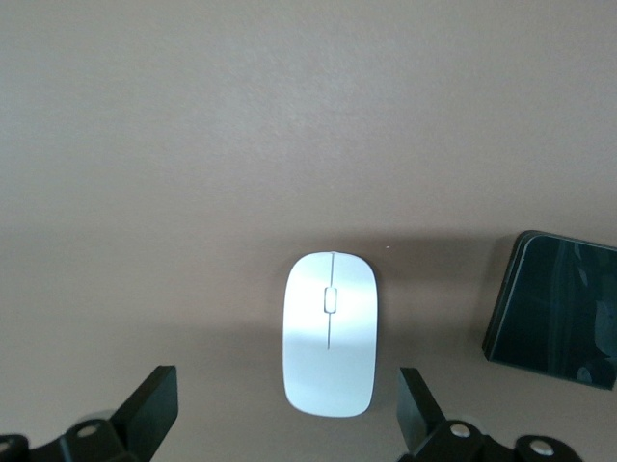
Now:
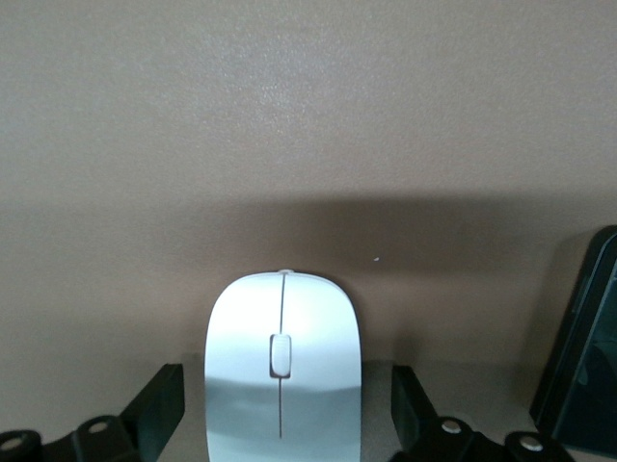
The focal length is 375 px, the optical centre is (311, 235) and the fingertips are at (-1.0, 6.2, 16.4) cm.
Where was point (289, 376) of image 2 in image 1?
[334, 312]
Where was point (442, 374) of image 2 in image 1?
[427, 336]
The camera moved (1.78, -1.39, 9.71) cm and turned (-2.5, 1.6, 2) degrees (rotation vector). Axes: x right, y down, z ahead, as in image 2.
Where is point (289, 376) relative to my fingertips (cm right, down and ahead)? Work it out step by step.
Match in image 1: (334, 312)
Lens distortion: small
Corrected for the turn = (334, 312) rotated by (2.5, -1.6, -2) degrees = (326, 294)
Shift in y = 294 - 376 = -82 px
Pixels from centre = 294 - 235 = 59 px
Depth = (focal length * move down - pixels from centre * move ahead) / shift = (375 * (-1.39) - 59 * 9.71) / (-82) = (-521.25 - 572.89) / (-82) = -1094.14 / (-82) = 13.3 cm
Right of the camera = (x - centre x) * depth / focal length = (289 - 311) * 13.3 / 375 = -0.8 cm
Down from the camera = (y - centre y) * depth / focal length = (376 - 235) * 13.3 / 375 = 5.0 cm
From the fingertips = (right, down, depth) - fingertips = (-0.8, 5.0, 13.3) - (-1.0, 6.2, 16.4) = (0.2, -1.2, -3.1) cm
Would the fingertips close on that exact spot? maybe
